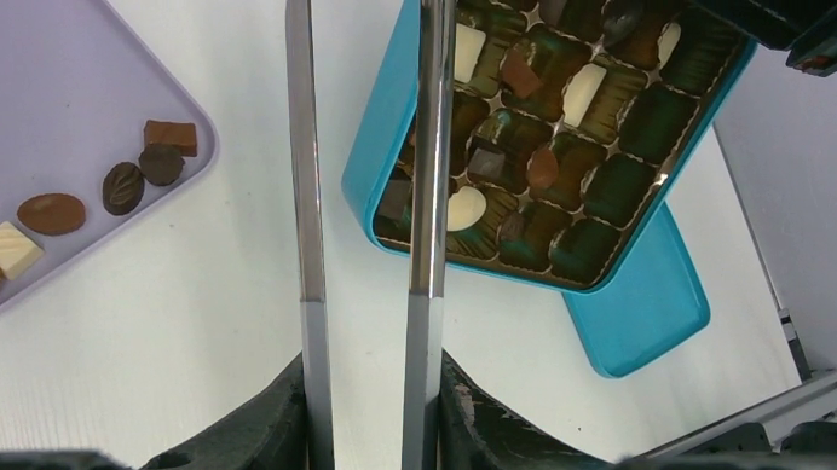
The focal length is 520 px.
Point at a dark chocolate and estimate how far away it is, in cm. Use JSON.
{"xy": [125, 180], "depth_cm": 34.3}
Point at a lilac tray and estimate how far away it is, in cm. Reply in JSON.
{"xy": [15, 90], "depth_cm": 34.3}
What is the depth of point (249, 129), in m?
0.408
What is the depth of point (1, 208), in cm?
32.5
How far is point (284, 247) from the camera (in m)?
0.398
